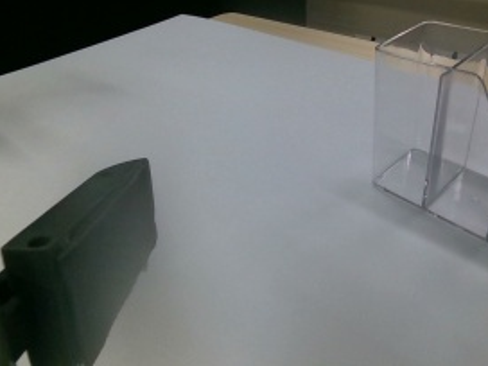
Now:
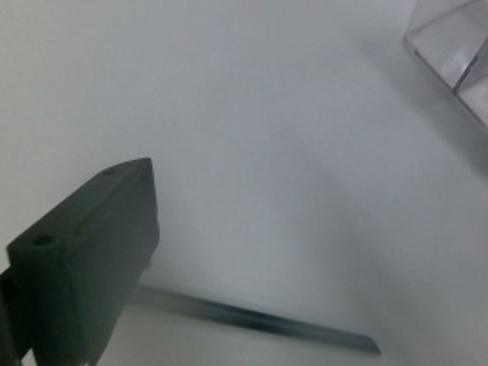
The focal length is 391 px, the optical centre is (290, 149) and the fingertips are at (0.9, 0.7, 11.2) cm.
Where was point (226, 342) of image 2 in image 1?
out of view
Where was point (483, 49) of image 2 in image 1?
[428, 174]
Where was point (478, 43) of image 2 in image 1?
[424, 173]
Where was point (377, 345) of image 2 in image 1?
out of view
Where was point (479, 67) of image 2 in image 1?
[432, 185]
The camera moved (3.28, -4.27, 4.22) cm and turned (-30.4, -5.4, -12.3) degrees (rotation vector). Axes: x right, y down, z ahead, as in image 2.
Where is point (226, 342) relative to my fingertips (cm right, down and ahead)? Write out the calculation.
In image 1: out of view, so can't triangulate
Depth by eye: about 14.8 cm
Right of the camera = (x - centre x) * depth / focal length = (226 - 290) * 14.8 / 391 = -2.4 cm
Down from the camera = (y - centre y) * depth / focal length = (342 - 149) * 14.8 / 391 = 7.3 cm
From the fingertips = (right, down, depth) - fingertips = (-2.4, 7.3, 14.8) - (0.9, 0.7, 11.2) = (-3.3, 6.6, 3.6) cm
Between the fingers? no
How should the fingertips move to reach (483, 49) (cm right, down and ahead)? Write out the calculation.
In image 1: (428, 174)
Lens distortion: small
Without the rotation = (428, 174) rotated by (30.4, 5.4, 12.3) degrees = (502, -10)
Parallax in y = -10 - 49 = -59 px
Pixels from centre = -10 - 149 = -159 px
Depth = (focal length * move down - pixels from centre * move ahead) / parallax = (391 * (-4.27) - (-159) * 4.22) / (-59) = (-1669.57 - (-670.98)) / (-59) = -998.59 / (-59) = 16.9 cm
Right of the camera = (x - centre x) * depth / focal length = (483 - 290) * 16.9 / 391 = 8.3 cm
Down from the camera = (y - centre y) * depth / focal length = (49 - 149) * 16.9 / 391 = -4.3 cm
From the fingertips = (right, down, depth) - fingertips = (8.3, -4.3, 16.9) - (0.9, 0.7, 11.2) = (7.4, -5.0, 5.7) cm
Between the fingers? no
